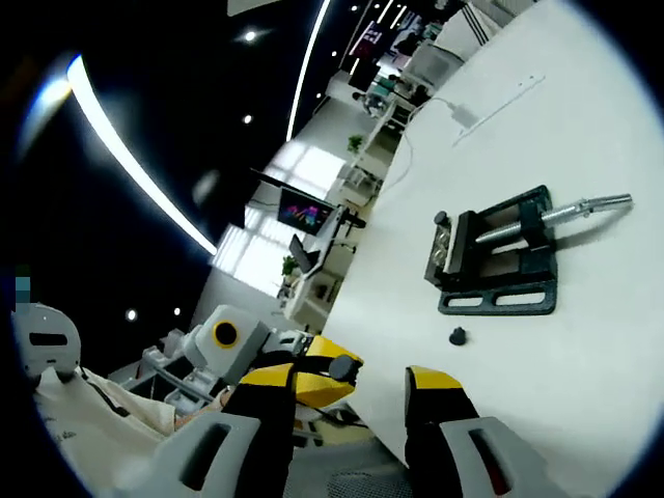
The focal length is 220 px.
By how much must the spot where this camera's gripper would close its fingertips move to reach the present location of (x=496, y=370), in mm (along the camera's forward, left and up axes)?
(14, -129, -32)

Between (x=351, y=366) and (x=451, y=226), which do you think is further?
(x=451, y=226)

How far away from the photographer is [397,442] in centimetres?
18.7

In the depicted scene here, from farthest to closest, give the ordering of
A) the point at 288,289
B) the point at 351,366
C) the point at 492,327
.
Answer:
the point at 288,289
the point at 492,327
the point at 351,366

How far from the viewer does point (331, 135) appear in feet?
14.307

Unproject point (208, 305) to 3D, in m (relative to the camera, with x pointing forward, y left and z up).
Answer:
(3.825, 2.762, -0.864)

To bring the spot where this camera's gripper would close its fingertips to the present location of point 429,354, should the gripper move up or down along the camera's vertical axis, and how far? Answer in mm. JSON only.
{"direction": "down", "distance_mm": 47}

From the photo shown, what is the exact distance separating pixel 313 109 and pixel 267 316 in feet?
15.261

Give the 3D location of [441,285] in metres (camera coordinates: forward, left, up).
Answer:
(0.243, -0.117, -0.027)

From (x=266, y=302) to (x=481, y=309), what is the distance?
4.302 meters

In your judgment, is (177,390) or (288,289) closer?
(177,390)

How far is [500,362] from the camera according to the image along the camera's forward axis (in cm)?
14.0

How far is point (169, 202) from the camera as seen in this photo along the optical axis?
1644 mm

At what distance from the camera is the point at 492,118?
276 mm

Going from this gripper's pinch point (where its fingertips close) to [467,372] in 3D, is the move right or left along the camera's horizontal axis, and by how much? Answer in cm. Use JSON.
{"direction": "right", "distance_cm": 11.5}

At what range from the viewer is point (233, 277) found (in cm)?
398.2

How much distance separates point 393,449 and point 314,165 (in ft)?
15.679

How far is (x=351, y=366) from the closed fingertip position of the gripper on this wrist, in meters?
0.003

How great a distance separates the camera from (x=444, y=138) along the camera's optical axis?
46.2 cm

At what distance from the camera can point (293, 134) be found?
4.153m

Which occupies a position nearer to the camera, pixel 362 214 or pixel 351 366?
pixel 351 366

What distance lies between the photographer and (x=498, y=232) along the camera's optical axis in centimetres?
16.7

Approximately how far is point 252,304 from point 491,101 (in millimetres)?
4446

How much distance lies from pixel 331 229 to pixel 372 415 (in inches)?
27.10

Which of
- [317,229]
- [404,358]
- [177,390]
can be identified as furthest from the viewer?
[177,390]

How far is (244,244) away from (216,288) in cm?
108.4

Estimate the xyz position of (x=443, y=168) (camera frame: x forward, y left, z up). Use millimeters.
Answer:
(409, -216, 204)
